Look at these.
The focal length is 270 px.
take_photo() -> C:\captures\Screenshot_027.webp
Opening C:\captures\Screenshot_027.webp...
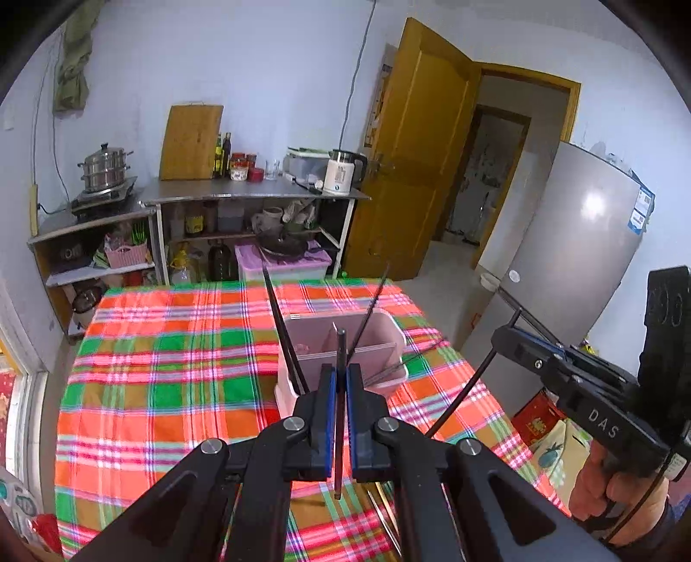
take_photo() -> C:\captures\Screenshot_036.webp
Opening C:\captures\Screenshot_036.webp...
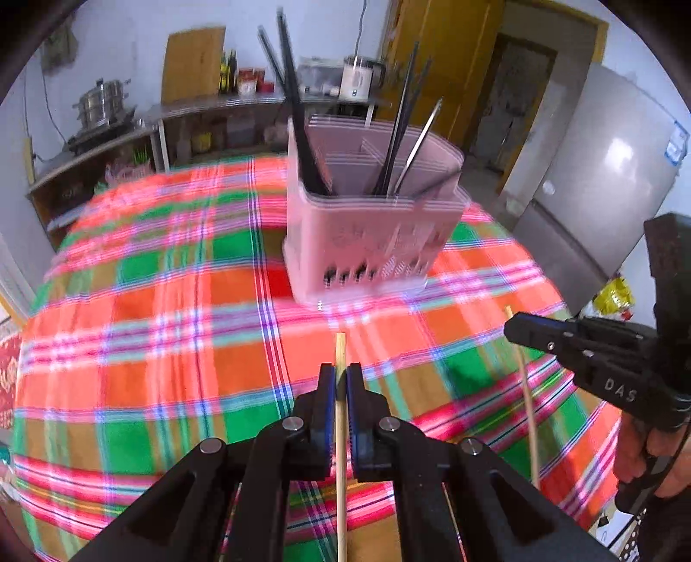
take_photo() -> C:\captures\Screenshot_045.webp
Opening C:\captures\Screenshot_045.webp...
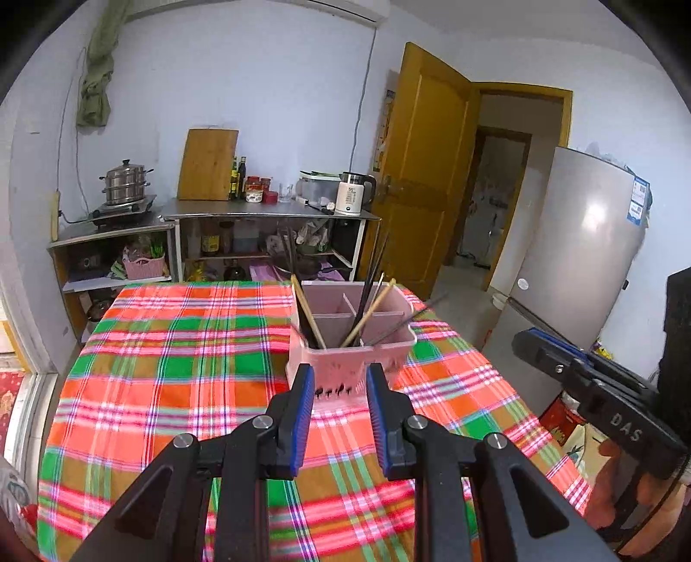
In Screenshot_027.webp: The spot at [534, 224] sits 883 millimeters from the camera.
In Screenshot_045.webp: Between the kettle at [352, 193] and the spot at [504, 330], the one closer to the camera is the spot at [504, 330].
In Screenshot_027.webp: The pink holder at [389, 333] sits 352 millimeters from the camera.
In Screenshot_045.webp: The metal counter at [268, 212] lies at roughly 1233 millimeters from the camera.
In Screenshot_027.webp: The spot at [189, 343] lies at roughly 391 millimeters from the camera.
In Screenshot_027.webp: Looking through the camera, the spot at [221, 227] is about 1403 millimeters away.
